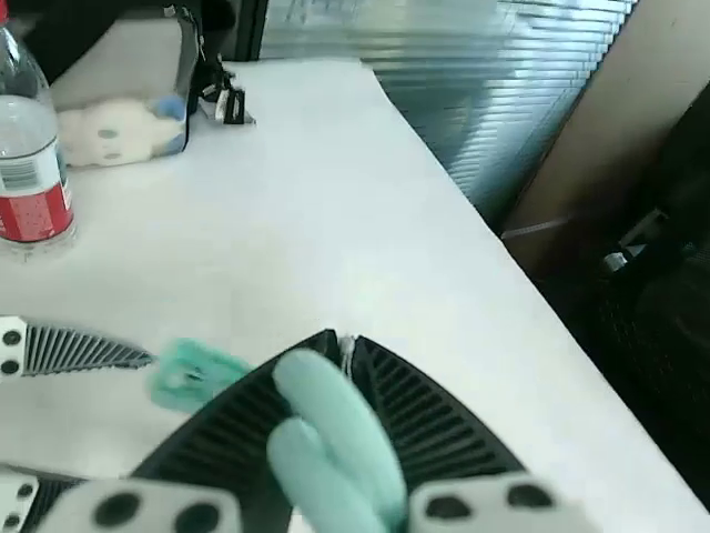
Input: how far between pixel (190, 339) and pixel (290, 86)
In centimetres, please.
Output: Around 39.1 cm
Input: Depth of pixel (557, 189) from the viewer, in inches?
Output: Around 51.1 in
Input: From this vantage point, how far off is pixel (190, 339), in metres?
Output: Around 0.412 m
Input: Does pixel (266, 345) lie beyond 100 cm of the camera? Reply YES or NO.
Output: NO
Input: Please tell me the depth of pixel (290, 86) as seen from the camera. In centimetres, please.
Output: Around 66.1 cm
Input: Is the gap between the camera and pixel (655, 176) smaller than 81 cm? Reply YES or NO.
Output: NO
